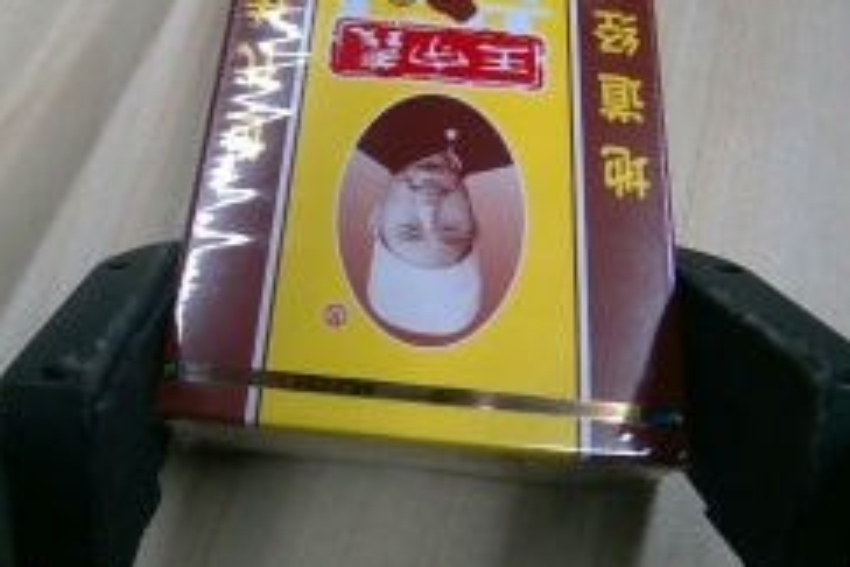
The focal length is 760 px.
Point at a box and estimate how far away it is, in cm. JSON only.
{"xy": [425, 292], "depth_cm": 7.9}
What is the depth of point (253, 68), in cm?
8.9
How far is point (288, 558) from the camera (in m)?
0.099
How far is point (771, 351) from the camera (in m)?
0.069
